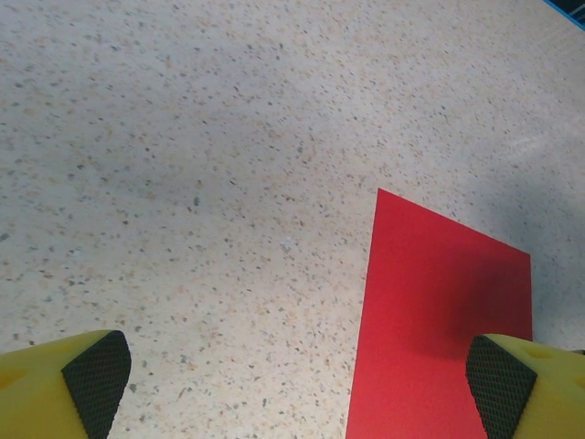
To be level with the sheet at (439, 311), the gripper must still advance 151 millimetres.
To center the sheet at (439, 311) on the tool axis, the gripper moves 112 millimetres right and 119 millimetres down.
